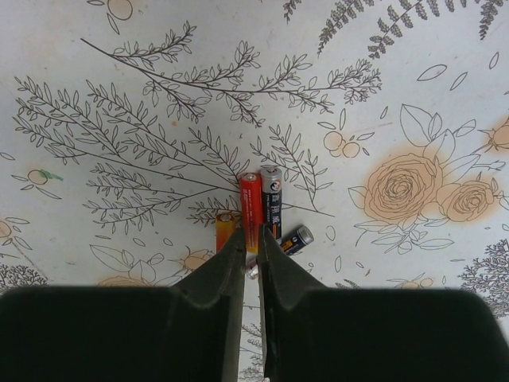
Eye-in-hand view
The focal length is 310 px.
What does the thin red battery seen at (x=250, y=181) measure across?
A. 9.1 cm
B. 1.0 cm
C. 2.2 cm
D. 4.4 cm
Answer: B
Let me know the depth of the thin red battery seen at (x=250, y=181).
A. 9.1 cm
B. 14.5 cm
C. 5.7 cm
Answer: B
